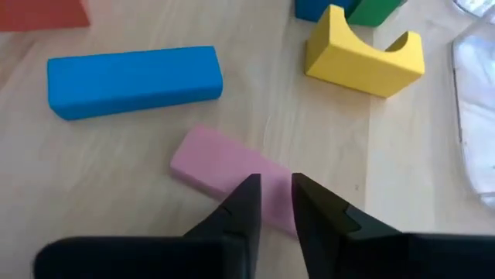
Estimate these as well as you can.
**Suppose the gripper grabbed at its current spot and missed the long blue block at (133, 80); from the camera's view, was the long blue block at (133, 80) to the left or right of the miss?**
Left.

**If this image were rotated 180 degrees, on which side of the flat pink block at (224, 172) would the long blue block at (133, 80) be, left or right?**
Right.

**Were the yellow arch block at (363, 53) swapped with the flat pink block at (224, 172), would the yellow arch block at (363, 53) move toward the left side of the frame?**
Yes.

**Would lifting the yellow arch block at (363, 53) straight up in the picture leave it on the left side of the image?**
No.

